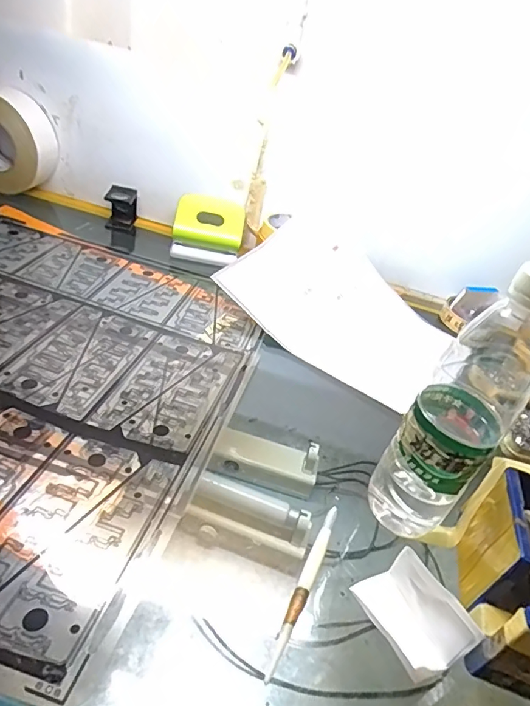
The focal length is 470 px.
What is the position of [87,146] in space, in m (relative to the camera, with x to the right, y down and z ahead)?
(-0.286, -0.333, 0.757)

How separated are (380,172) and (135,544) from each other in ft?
2.096

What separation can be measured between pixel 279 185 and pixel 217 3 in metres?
0.322

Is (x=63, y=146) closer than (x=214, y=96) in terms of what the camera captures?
Yes

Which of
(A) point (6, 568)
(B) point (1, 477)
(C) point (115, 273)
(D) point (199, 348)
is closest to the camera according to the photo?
(A) point (6, 568)

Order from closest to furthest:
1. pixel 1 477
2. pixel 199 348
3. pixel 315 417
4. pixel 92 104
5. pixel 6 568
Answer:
pixel 6 568
pixel 1 477
pixel 199 348
pixel 92 104
pixel 315 417

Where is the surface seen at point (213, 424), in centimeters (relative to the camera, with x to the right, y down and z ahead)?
(-4.7, 6.5, 42.6)

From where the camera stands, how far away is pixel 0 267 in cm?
58.0

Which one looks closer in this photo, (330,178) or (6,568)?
(6,568)

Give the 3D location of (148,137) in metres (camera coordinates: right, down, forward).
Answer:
(-0.209, -0.388, 0.846)

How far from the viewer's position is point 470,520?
0.369 meters

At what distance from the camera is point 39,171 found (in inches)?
28.41

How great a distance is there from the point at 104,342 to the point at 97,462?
0.522 feet

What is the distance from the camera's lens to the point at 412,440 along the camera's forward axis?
334 mm

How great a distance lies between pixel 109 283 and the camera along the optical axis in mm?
589

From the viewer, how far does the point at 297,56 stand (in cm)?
72.7

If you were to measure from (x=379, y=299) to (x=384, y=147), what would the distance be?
0.260 meters

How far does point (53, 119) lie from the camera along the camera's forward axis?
67.3 cm

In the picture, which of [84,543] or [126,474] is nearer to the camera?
[84,543]

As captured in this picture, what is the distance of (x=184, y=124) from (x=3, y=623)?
85.5 centimetres

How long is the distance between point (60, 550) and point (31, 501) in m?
0.047

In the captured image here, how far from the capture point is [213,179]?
1044mm

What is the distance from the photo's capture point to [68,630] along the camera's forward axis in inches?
10.83
